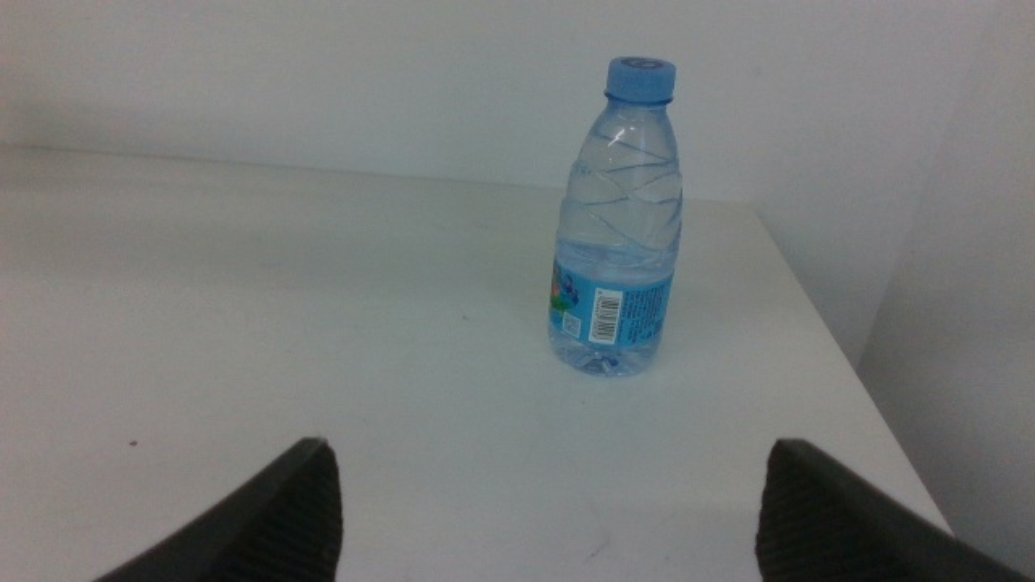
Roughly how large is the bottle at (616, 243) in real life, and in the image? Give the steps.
Physical span ≈ 17.0 cm
Endpoints: (596, 375), (645, 58)
Apparent span = √((645 - 596)² + (375 - 58)²) = 321 px
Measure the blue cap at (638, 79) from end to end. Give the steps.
Physical span ≈ 3.1 cm
Endpoints: (609, 75), (673, 85)
Apparent span = √((673 - 609)² + (85 - 75)²) = 65 px
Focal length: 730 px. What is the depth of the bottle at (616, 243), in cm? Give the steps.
Depth = focal length · physical span / apparent span = 730 · 17.0 / 321 = 38.7 cm
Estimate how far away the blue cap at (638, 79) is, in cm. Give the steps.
Depth = focal length · physical span / apparent span = 730 · 3.1 / 65 = 34.8 cm
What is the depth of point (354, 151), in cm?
63.3
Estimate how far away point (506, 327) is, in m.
0.449
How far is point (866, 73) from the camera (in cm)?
59.2
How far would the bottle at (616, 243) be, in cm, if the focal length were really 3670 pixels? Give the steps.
Depth = focal length · physical span / apparent span = 3670 · 17.0 / 321 = 194.4 cm
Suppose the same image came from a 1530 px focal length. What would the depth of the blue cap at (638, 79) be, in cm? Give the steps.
Depth = focal length · physical span / apparent span = 1530 · 3.1 / 65 = 73.0 cm
